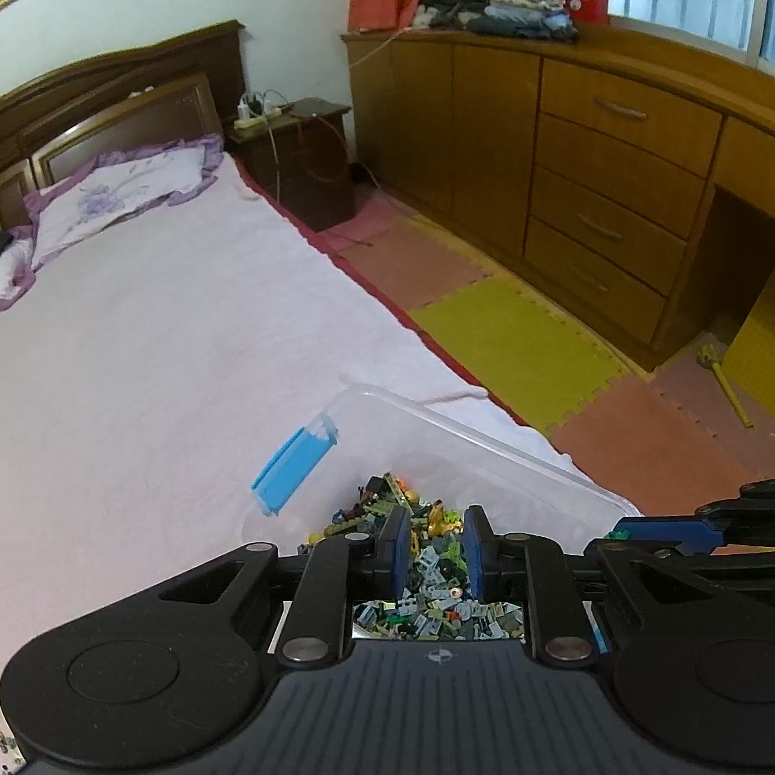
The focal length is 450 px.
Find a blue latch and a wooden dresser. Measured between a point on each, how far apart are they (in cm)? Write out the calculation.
Blue latch: pixel (295, 461), depth ≈ 39.1 cm
Wooden dresser: pixel (610, 180), depth ≈ 98.2 cm
Offset across the image ≈ 85.5 cm
Depth offset = 98.2 − 39.1 = 59.1 cm
Distance = √(offset across the image² + depth offset²) = √(85.5² + 59.1²) = 103.9 cm
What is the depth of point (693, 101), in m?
0.662
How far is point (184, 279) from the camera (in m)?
0.807
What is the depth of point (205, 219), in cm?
99.7
